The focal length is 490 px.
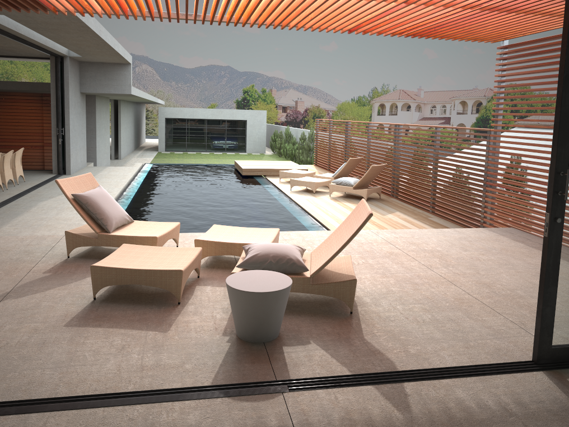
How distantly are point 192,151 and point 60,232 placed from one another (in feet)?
79.5

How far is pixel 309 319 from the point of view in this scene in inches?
155

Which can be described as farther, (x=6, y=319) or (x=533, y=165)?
(x=533, y=165)

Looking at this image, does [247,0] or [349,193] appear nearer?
[247,0]

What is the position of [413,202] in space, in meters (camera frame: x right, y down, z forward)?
(2.76, -0.24, 10.59)

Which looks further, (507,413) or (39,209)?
(39,209)

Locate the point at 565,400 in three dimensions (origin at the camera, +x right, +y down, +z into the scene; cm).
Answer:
(158, 105, 289)

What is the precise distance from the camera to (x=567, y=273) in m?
3.22

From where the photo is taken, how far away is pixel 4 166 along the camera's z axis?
10.9 m

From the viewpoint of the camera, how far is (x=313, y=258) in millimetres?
4479

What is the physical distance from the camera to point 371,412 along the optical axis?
8.92 feet

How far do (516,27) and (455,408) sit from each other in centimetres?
537

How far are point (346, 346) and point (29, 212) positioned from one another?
7344mm

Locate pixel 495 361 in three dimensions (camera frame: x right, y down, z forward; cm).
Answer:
(139, 97, 335)

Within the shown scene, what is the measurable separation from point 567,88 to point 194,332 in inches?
115

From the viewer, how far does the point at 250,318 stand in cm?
344

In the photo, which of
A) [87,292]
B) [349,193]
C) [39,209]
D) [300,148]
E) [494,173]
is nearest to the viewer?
[87,292]

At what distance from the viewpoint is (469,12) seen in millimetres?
5418

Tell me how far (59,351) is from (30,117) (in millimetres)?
16587

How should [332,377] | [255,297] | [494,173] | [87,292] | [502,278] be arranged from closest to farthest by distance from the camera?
[332,377] < [255,297] < [87,292] < [502,278] < [494,173]

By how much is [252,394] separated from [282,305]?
2.50 feet

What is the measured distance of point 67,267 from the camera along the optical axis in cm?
498

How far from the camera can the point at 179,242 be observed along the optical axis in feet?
19.8
